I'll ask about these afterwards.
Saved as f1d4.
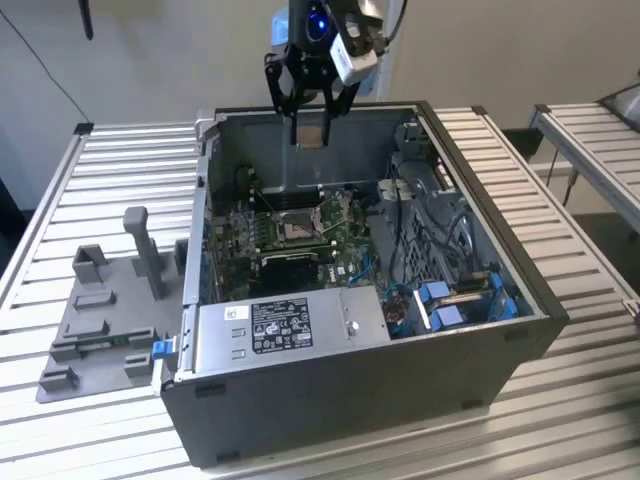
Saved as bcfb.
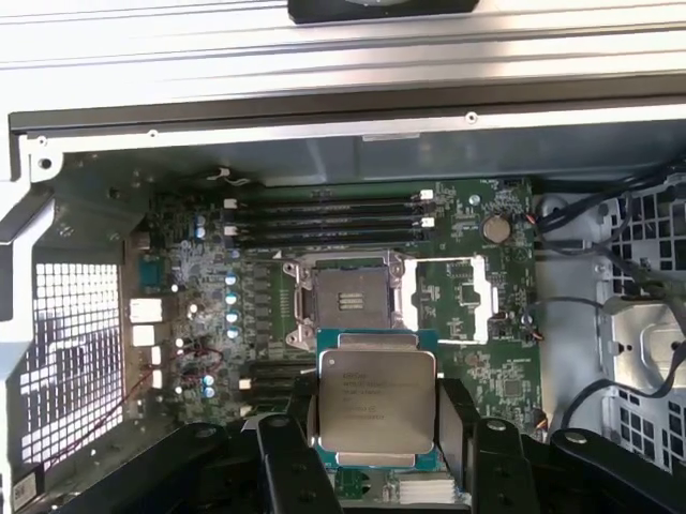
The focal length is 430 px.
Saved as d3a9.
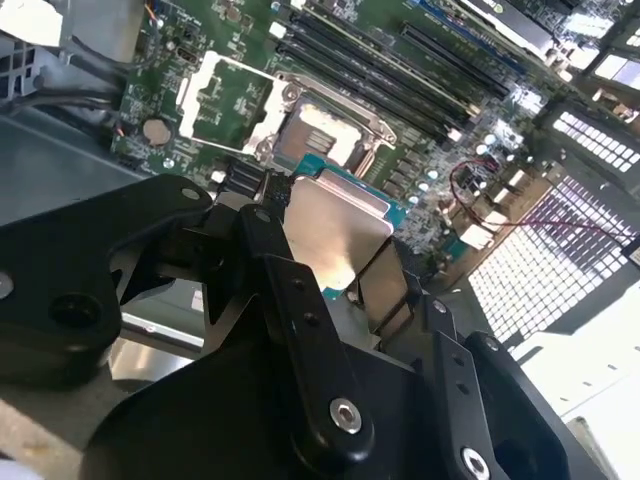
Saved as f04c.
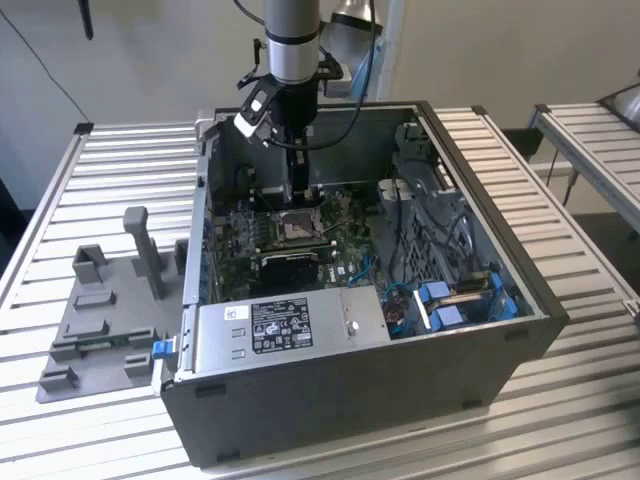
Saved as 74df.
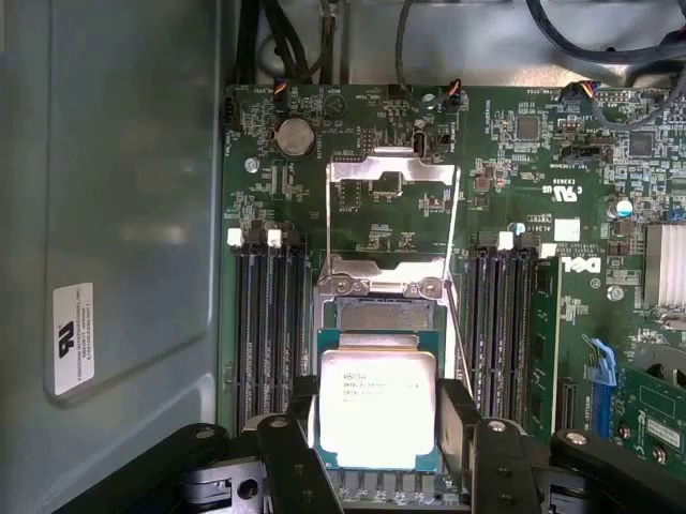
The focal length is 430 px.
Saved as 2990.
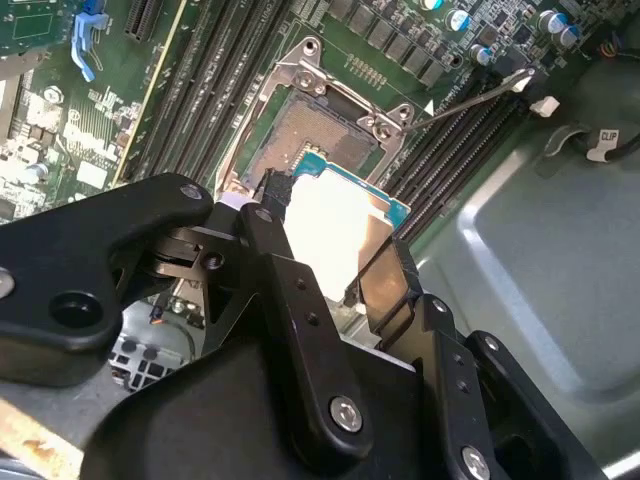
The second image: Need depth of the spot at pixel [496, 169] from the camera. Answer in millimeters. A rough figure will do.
I'd estimate 305 mm.

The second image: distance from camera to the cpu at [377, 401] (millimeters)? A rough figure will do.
The depth is 154 mm.

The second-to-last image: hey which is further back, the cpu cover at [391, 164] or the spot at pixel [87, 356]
The cpu cover at [391, 164] lies farther out.

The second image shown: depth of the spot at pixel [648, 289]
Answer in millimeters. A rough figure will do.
It's roughly 260 mm from the lens.

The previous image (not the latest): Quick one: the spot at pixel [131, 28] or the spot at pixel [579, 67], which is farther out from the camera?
The farther one is the spot at pixel [579, 67].

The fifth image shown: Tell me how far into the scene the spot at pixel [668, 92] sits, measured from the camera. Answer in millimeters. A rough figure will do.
Depth: 217 mm.

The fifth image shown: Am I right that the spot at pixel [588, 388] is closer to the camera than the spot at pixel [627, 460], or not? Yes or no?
no

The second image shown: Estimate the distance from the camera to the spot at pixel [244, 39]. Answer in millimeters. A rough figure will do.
That's 361 mm.

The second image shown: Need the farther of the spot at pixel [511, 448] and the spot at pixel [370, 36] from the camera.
The spot at pixel [370, 36] is farther.

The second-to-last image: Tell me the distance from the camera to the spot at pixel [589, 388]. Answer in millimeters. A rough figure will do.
I'd estimate 225 mm.

